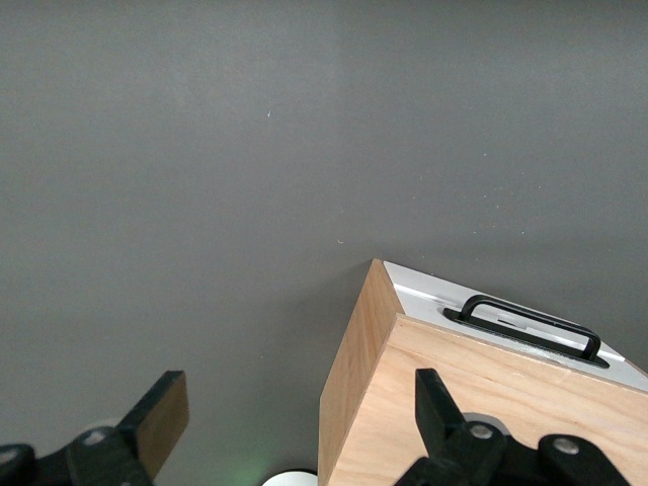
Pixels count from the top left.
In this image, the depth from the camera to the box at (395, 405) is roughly 15.9 inches.
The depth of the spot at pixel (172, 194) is 22.0 inches.
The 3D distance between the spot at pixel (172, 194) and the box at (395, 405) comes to 16.0 inches.
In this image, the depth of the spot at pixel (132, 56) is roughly 20.2 inches.
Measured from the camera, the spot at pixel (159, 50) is 20.1 inches away.
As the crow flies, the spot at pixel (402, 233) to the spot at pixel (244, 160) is 9.8 inches.
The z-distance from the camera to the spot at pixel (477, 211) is 22.4 inches.
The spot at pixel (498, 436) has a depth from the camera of 4.1 inches.
